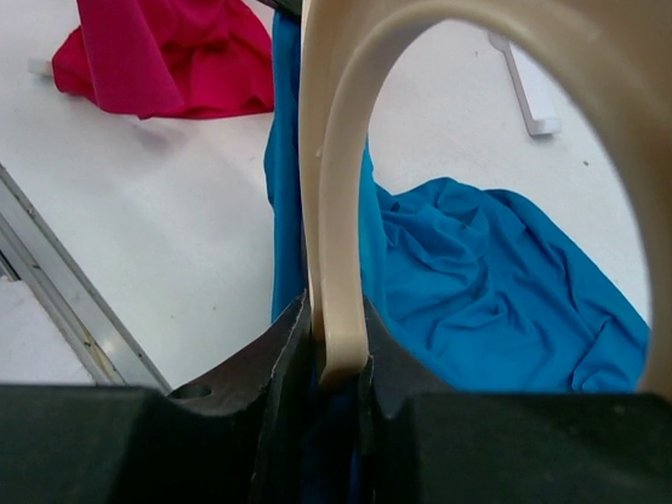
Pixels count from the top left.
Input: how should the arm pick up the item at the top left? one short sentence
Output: Pinch a raised fold of the fabric and lift it slowly.
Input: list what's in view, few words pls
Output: Beige curved piece, blue cloth, red cloth, white handle-like item, metal rail, black gripper
Input: In this picture, how far from the camera is the point at <536, 101>? A rough figure will do. Don't use digits.
Output: Fifty-four centimetres
Input: Who's closer to the camera, the spot at <643, 290> or the spot at <602, 85>?
Output: The spot at <602, 85>
Input: what's the real distance the spot at <478, 334> to the point at <536, 101>
A rough figure will do. Don't use digits.
Output: Thirty centimetres
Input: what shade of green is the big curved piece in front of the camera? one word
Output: Beige
Input: Farther one, the spot at <240, 130> or the spot at <100, 448>?
Output: The spot at <240, 130>
